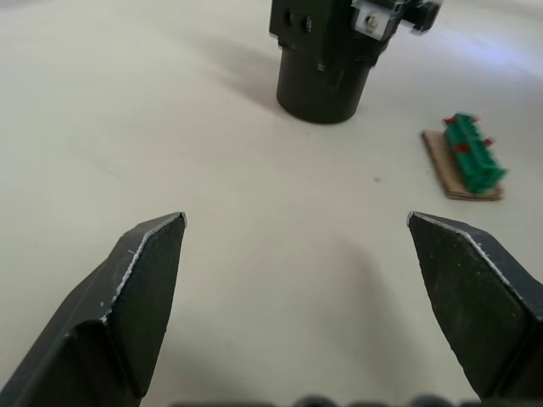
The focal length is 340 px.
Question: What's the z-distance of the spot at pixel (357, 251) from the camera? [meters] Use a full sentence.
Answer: In camera coordinates, the spot at pixel (357, 251) has a depth of 0.12 meters.

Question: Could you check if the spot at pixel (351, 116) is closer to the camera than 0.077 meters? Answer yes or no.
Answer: no

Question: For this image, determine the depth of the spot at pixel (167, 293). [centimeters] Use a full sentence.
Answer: The camera sees the spot at pixel (167, 293) at a depth of 8 centimeters.

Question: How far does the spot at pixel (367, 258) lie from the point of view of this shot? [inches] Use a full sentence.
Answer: The spot at pixel (367, 258) has a depth from the camera of 5 inches.

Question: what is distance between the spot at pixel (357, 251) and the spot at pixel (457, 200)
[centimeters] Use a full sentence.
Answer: The Euclidean distance from the spot at pixel (357, 251) to the spot at pixel (457, 200) measures 7 centimeters.

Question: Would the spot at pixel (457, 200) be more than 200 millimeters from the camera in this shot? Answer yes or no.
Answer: no

